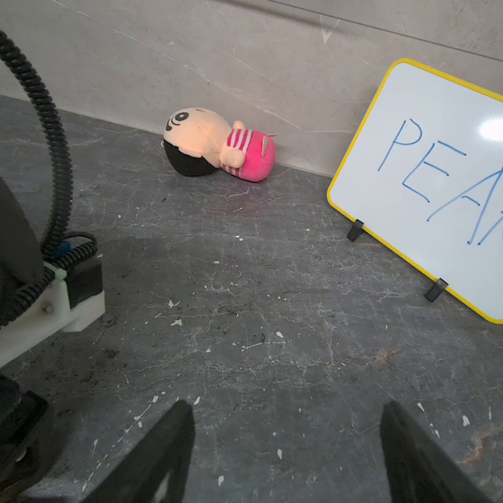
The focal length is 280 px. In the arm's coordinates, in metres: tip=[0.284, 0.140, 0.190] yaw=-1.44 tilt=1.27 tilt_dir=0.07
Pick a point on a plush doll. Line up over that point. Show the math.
Plush doll: at (218, 147)
Spot straight below the gripper: (253, 496)
Gap right in the image ~ -0.099 m
Gap up in the image ~ 0.388 m
Image right, in the arm's axes = (cos(yaw), sin(yaw)) = (cos(-1.44), sin(-1.44)) = (0.130, -0.991)
Image up, in the arm's axes = (-sin(yaw), cos(yaw)) = (0.991, 0.130)
Move = gap right * image right + gap up * image up = -0.099 * (0.130, -0.991) + 0.388 * (0.991, 0.130) = (0.372, 0.149) m
New position = tip + move = (0.284, 0.140) + (0.372, 0.149) = (0.656, 0.289) m
Length of the move = sqrt(0.372**2 + 0.149**2) = 0.401 m
Lined up before moving (within 0.02 m)? 0.401 >= 0.02, so no
